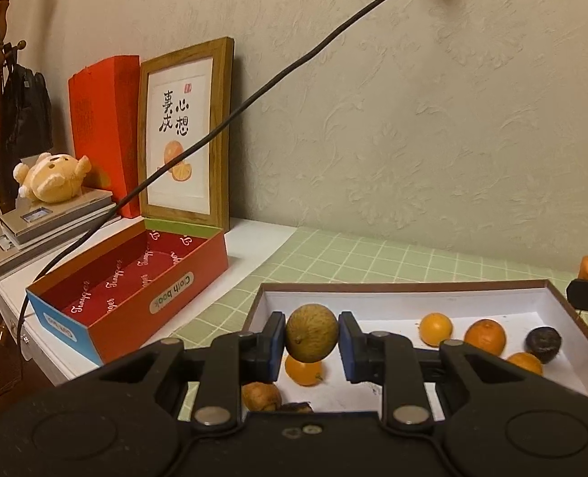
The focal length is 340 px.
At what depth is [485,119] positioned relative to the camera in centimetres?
40.0

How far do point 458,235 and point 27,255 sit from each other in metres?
0.79

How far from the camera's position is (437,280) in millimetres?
402

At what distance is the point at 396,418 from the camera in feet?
0.19

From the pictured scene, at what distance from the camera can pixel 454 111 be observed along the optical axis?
41.8cm

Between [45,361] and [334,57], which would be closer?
[45,361]

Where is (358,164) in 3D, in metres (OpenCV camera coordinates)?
(0.101, -0.119, 0.522)

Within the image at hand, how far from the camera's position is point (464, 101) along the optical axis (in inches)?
15.94

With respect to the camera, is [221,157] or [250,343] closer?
[250,343]

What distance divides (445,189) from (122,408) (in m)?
0.50

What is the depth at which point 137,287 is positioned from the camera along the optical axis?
0.44 m

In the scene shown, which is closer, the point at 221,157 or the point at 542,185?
the point at 542,185

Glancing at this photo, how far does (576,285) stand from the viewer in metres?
0.14

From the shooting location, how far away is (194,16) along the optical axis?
1.796 feet

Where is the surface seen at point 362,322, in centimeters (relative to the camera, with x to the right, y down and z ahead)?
(7.2, 9.0, 34.7)

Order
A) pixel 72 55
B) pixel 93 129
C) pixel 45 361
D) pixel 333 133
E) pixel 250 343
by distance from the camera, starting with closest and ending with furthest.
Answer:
pixel 250 343 < pixel 45 361 < pixel 333 133 < pixel 93 129 < pixel 72 55

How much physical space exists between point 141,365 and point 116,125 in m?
0.69

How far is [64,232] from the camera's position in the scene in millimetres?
584

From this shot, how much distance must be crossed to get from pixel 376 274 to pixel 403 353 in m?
0.35

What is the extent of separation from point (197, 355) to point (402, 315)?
0.29m

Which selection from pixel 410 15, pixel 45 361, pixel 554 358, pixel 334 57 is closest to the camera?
pixel 554 358

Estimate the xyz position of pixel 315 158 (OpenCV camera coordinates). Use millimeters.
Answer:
(34, -135, 554)

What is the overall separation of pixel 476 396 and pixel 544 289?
0.34 m
